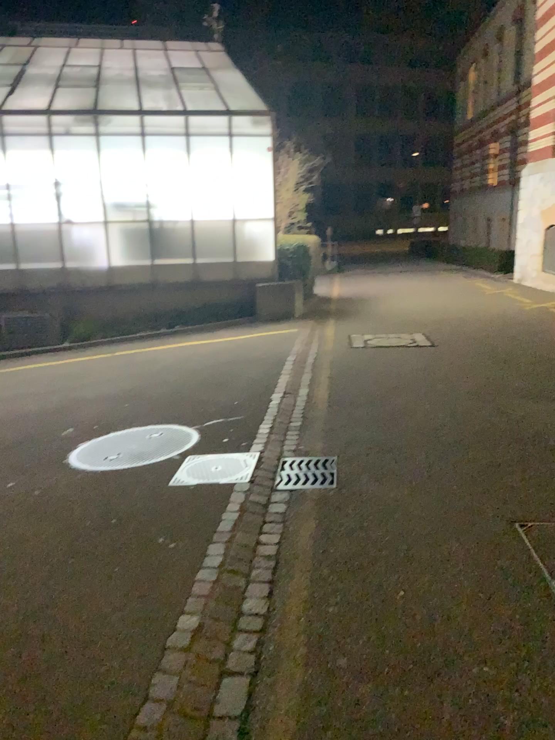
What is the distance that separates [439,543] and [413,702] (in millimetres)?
1066

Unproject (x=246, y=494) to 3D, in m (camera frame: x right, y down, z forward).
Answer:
(-0.18, 0.78, 3.64)

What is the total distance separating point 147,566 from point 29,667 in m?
0.72

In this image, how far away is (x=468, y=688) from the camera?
204cm

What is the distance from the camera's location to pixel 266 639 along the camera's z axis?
2.34 meters

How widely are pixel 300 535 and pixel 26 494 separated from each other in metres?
1.87

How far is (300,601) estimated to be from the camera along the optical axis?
8.41 feet

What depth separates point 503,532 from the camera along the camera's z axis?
305 centimetres

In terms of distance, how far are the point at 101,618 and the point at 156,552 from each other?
1.76 feet

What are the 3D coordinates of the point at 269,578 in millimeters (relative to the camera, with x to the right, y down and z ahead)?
(-33, 968, 2760)

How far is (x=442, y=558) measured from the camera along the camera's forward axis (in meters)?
2.85

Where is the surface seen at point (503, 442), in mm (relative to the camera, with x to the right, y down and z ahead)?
(1597, 566, 4344)

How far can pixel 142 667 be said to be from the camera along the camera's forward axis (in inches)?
85.5

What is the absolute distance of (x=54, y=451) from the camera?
4.74m

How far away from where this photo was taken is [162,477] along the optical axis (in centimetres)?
398

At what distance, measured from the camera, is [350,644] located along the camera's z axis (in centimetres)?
228

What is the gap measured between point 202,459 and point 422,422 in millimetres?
1748
